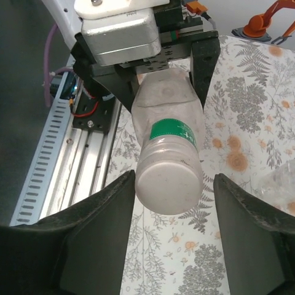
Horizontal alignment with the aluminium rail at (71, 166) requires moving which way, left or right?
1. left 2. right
1
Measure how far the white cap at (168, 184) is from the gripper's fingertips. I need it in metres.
0.015m.
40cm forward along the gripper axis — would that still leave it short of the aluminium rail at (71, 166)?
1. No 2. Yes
1
